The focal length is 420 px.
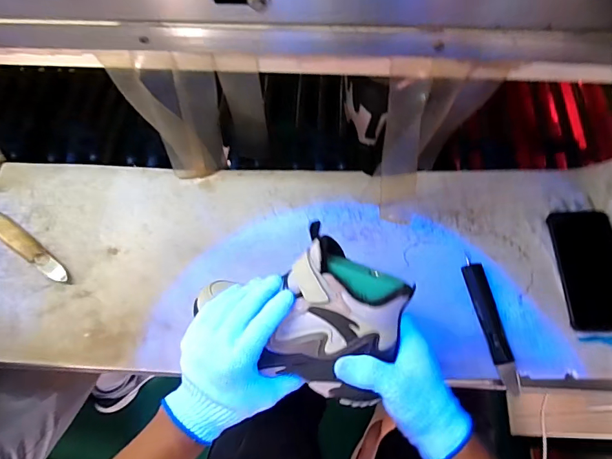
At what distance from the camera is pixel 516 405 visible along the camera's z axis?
1029 millimetres

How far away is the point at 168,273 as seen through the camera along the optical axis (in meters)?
0.578

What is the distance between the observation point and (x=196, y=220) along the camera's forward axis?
2.033ft

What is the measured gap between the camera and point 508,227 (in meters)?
0.581

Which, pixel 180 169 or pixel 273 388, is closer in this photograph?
pixel 273 388

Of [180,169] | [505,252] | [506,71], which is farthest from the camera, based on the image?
[180,169]

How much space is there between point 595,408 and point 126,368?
2.344ft

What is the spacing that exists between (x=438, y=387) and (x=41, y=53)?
56.5cm

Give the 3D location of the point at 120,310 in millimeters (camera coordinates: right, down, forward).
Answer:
(-243, 107, 564)

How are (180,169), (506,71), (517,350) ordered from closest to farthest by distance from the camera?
(506,71)
(517,350)
(180,169)

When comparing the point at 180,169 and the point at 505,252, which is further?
the point at 180,169

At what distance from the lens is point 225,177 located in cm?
65.0

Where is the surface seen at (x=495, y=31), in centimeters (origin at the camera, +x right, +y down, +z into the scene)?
(18.9, -19.7, 41.0)

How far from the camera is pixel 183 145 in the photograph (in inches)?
23.68

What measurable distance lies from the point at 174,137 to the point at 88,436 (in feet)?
3.063

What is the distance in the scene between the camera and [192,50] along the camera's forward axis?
465 millimetres

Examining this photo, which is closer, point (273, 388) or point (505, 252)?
point (273, 388)

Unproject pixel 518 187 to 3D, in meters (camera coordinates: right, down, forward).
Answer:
(0.314, -0.061, 0.602)

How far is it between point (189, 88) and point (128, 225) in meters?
0.226

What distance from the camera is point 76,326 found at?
1.844ft

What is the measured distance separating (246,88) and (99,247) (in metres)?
0.310

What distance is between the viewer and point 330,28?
0.428 meters

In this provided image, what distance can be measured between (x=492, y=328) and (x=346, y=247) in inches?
8.44
